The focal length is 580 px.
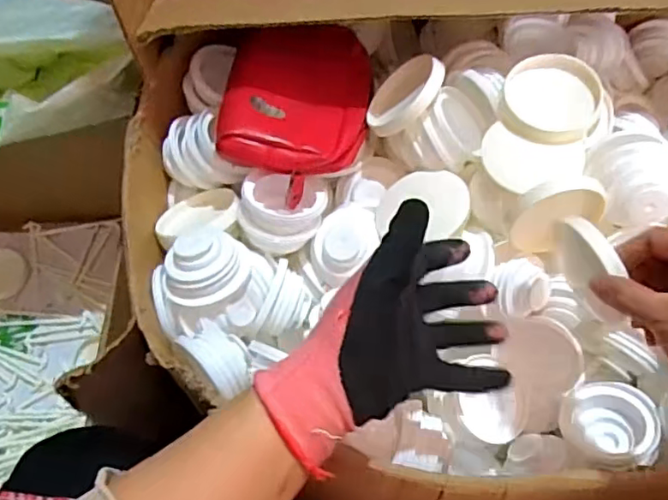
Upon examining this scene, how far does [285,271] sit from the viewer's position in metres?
0.503

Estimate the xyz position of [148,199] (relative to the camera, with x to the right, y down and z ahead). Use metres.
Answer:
(-0.171, -0.047, 0.536)

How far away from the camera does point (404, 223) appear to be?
0.348 m

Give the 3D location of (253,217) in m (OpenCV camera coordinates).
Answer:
(-0.071, -0.029, 0.508)

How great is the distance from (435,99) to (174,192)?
0.269 meters

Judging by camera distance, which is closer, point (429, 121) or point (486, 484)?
point (486, 484)

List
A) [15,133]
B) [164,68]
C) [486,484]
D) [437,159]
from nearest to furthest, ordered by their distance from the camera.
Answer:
[486,484]
[437,159]
[164,68]
[15,133]

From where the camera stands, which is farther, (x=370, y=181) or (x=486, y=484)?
(x=370, y=181)

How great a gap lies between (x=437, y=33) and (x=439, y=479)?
0.468 m

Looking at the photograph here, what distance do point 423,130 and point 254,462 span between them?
1.012 feet

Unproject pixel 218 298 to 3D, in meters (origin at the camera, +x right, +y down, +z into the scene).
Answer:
(-0.094, 0.040, 0.474)

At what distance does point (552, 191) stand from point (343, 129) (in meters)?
0.189

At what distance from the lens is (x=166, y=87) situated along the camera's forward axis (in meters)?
0.573

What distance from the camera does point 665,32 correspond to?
634 mm

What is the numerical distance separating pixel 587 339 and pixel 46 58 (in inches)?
39.99

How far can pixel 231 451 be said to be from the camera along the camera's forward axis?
0.998ft

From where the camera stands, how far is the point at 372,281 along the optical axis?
1.063 ft

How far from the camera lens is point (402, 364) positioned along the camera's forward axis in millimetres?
347

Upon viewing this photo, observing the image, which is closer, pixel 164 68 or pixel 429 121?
pixel 429 121

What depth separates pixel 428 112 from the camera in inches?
19.39

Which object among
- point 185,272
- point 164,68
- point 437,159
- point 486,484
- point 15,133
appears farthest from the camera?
point 15,133

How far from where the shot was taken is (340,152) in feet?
1.679

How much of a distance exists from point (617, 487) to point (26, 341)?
76.9cm
